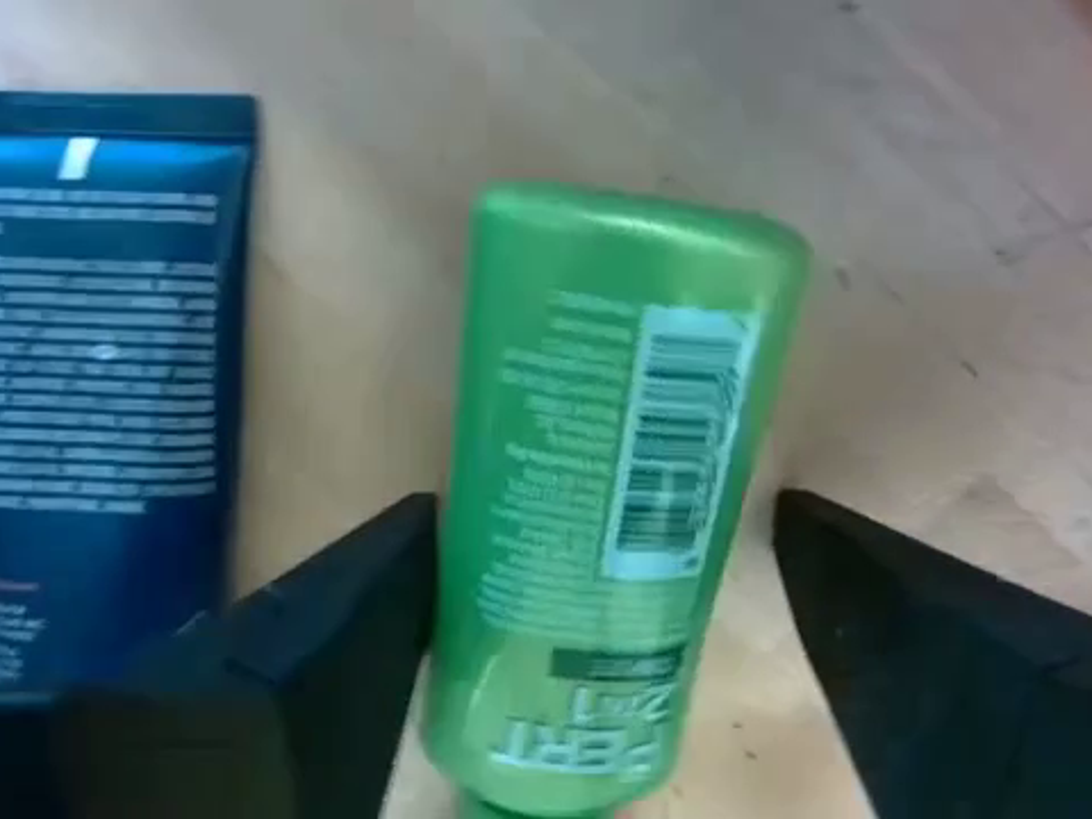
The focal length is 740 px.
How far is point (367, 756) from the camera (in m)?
0.077
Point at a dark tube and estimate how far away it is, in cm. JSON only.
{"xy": [87, 185], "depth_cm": 9.2}
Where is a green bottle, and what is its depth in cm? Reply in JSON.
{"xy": [633, 292], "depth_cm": 7.1}
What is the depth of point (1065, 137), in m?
0.088
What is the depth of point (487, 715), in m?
0.088
